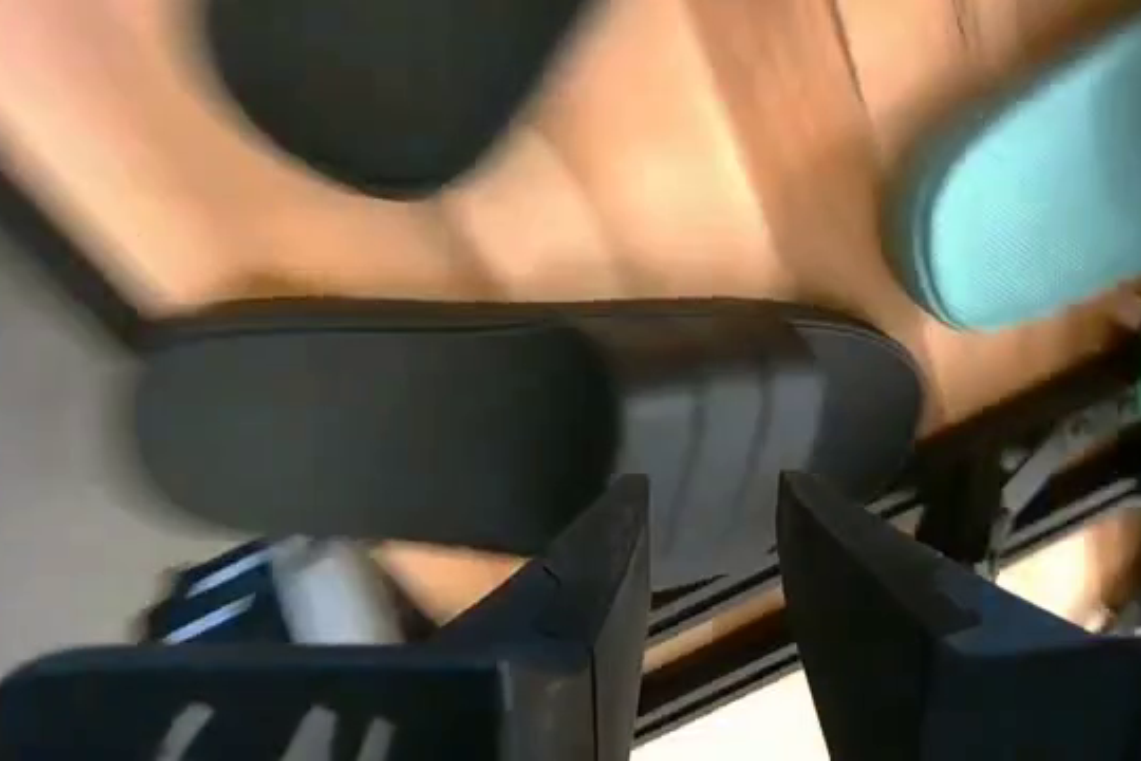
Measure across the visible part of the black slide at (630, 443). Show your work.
True span ≈ 27.5 cm
Edge pixels: (138, 443), (911, 443)
Span in pixels = 911 − 138 = 773 px
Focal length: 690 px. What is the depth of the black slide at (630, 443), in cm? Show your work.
Depth = focal length × true span / span in pixels = 690 × 27.5 / 773 = 24.5 cm
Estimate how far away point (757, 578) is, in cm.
29.3
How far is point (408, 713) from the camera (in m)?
0.036
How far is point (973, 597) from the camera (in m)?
0.066
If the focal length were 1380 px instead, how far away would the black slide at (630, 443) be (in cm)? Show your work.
Depth = focal length × true span / span in pixels = 1380 × 27.5 / 773 = 49.1 cm
